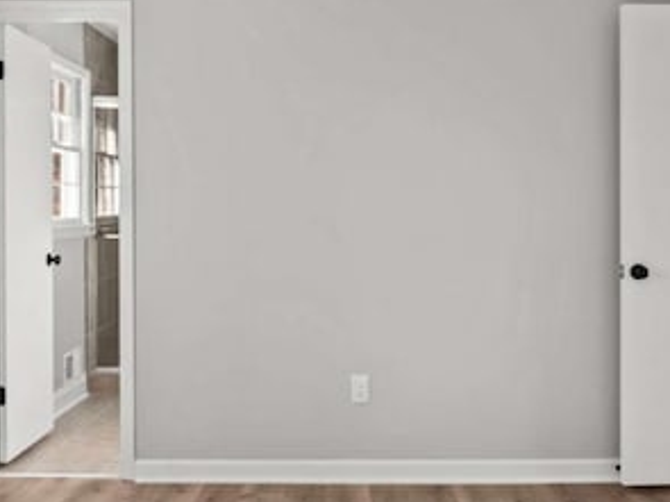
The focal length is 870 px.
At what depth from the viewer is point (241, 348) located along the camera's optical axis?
3.88 m

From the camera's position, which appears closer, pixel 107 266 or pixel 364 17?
pixel 364 17

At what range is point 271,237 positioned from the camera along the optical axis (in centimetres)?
386

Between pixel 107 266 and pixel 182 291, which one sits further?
pixel 107 266

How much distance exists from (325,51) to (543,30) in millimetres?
971

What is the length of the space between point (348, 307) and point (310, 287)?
7.6 inches

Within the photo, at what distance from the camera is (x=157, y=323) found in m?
3.87

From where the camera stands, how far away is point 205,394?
3.89 meters

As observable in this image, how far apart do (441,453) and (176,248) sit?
58.4 inches

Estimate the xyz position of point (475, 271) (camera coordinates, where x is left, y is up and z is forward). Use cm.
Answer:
(-62, -9, 389)

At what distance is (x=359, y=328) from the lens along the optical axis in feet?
12.8

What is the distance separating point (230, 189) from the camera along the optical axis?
3.84 m

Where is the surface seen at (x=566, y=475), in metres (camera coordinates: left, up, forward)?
(-1.02, -0.98, 3.91)

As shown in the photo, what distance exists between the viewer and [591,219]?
3881 millimetres

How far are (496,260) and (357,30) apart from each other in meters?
1.19

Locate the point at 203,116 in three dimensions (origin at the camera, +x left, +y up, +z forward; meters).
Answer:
(0.58, 0.60, 3.82)

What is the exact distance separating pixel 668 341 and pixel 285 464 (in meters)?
1.74

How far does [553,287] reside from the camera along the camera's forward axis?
3.89 meters

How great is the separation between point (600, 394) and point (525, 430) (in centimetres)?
37

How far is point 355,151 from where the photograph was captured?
3.85 m

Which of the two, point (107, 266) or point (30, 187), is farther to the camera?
point (107, 266)
